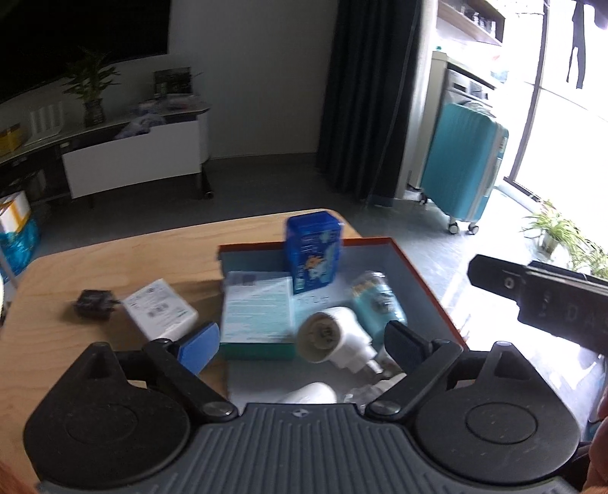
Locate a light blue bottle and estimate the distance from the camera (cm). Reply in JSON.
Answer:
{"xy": [376, 304], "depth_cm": 27.2}

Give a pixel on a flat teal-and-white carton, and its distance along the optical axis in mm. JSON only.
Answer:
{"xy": [258, 315], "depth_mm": 260}

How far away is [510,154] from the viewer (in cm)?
190.2

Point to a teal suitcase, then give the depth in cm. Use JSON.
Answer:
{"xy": [464, 167], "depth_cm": 109.2}

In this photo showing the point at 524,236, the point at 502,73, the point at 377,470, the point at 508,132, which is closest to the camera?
the point at 377,470

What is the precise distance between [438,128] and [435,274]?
2.712ft

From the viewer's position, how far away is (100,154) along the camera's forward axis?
0.82 m

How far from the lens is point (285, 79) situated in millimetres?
1309

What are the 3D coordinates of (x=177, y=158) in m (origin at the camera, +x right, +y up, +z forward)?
(-0.498, 0.409, 0.994)

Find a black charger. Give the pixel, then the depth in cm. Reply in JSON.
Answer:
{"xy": [93, 304], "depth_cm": 25.4}

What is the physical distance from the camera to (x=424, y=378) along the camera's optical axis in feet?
0.24

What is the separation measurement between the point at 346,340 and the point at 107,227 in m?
1.21

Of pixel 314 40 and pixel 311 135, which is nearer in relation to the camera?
pixel 314 40

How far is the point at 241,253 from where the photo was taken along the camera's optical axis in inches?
12.48

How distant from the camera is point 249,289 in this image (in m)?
0.29

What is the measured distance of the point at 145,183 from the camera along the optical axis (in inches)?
52.53

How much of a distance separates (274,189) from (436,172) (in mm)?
845

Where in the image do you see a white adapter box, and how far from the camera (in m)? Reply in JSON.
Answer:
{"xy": [160, 314], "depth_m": 0.255}

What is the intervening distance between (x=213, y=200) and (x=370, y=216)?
2.401 feet

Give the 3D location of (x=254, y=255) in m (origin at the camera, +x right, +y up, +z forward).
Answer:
(-0.056, 0.007, 0.320)

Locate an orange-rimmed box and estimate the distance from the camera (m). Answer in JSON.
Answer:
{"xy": [405, 279], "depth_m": 0.328}

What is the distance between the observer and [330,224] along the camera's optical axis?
29.4cm

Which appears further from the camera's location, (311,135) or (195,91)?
(311,135)
